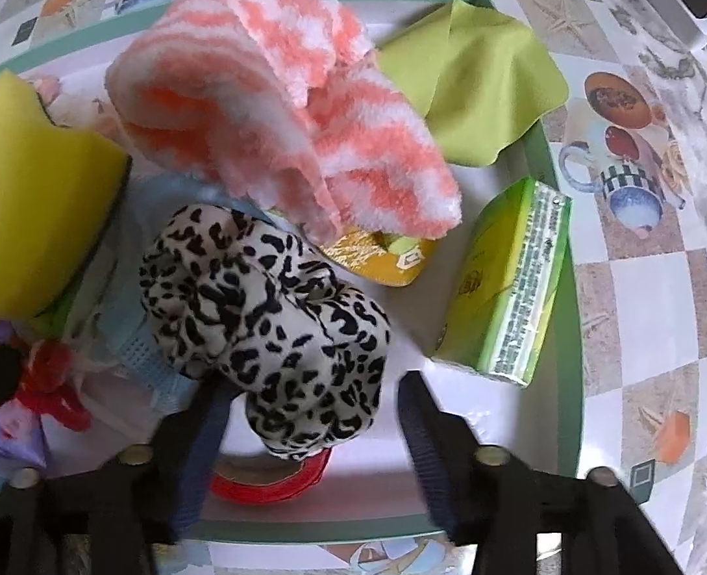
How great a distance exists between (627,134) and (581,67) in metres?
0.05

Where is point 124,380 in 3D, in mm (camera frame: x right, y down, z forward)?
(-97, 41, 147)

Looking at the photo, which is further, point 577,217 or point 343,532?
point 577,217

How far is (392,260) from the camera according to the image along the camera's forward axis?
0.14 meters

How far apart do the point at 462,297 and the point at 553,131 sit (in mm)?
111

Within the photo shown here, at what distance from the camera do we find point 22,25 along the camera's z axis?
17.5 cm

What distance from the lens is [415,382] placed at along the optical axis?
0.11m

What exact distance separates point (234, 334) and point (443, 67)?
0.434 ft

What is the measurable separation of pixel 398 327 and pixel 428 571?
0.11 meters

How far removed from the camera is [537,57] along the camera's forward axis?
0.461ft

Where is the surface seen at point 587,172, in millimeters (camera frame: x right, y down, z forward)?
(122, -57, 174)

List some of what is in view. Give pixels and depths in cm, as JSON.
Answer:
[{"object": "red tape roll", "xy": [276, 477], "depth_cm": 14.4}, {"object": "lime green cloth", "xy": [471, 82], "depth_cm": 14.2}]

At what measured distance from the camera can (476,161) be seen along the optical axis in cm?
15.0

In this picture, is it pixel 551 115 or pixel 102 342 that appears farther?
pixel 551 115

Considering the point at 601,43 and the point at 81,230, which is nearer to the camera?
the point at 81,230

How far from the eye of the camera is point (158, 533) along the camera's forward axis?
6.0cm

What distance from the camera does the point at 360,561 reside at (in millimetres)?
145

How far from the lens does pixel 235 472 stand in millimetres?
144
